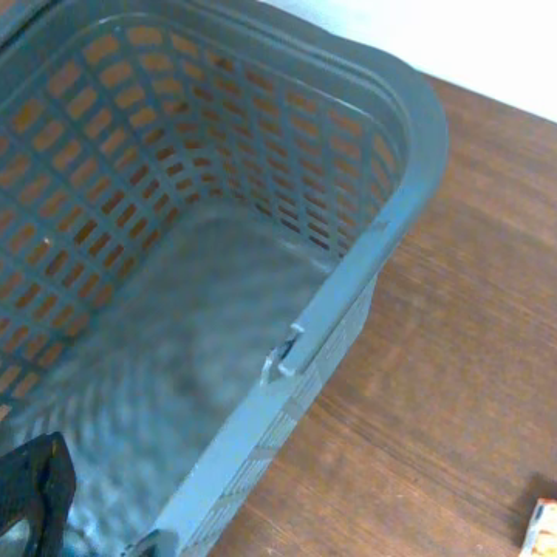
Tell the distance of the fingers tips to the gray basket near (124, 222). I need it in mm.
444mm.

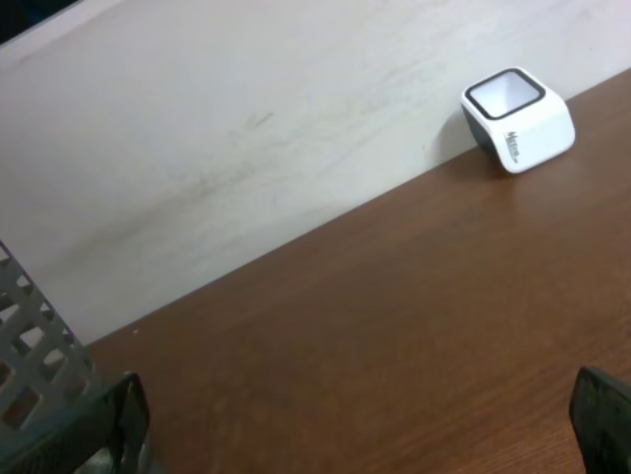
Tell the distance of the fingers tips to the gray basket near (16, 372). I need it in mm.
257mm.

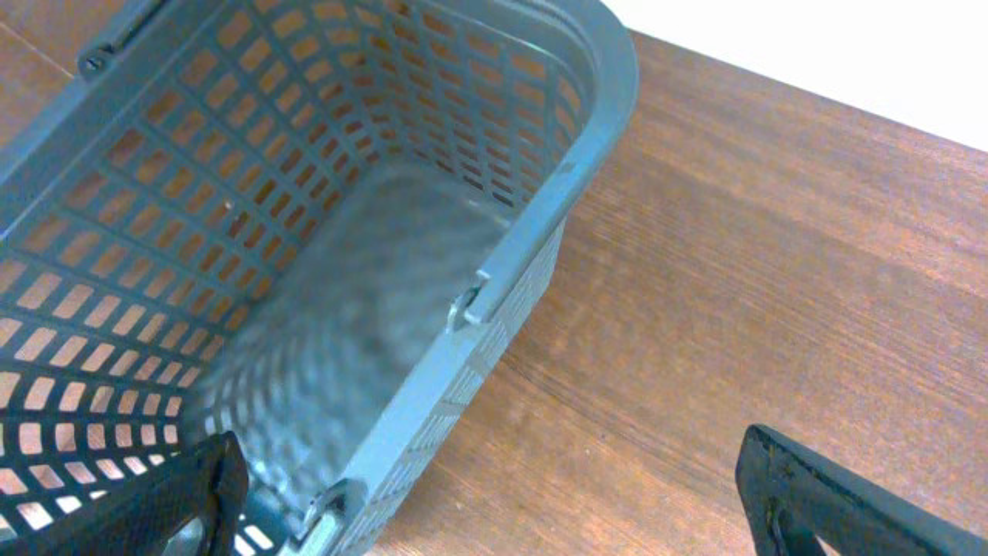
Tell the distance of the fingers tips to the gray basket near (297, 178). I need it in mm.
429mm.

